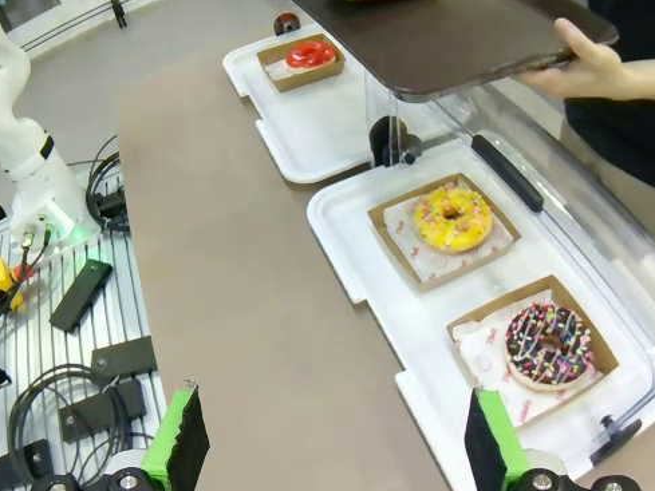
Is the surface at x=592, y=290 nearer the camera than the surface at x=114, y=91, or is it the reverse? surface at x=592, y=290
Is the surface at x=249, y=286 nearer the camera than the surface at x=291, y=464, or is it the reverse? surface at x=291, y=464
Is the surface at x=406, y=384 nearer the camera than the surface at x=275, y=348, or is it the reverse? surface at x=406, y=384
